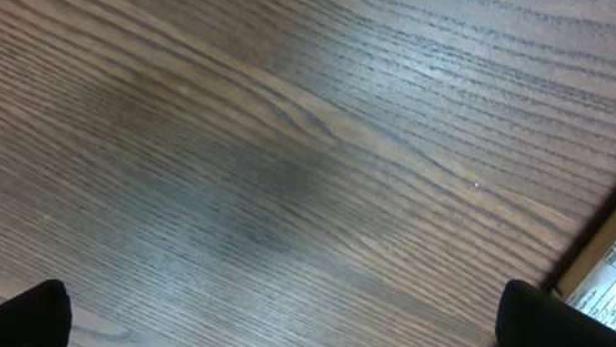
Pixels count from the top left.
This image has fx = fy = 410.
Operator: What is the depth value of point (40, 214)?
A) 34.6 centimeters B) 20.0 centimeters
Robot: B)
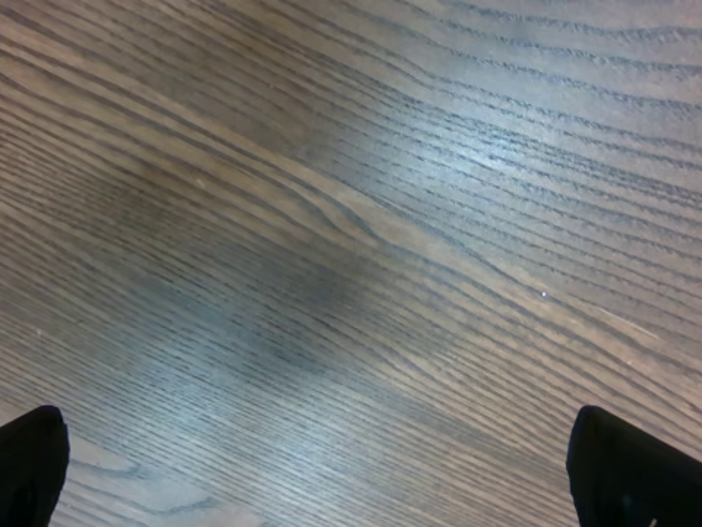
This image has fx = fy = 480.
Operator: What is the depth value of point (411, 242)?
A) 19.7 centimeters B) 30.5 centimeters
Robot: A)
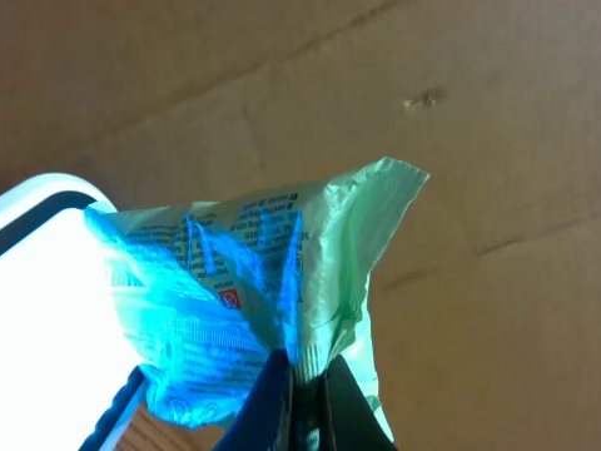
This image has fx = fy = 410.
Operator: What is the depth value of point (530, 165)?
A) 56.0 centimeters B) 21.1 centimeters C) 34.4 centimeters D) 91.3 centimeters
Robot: B)
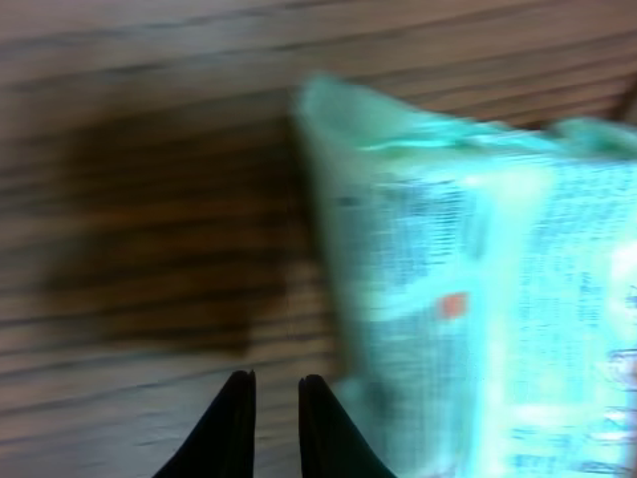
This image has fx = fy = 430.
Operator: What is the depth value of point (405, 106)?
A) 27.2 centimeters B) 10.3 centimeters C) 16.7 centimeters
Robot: B)
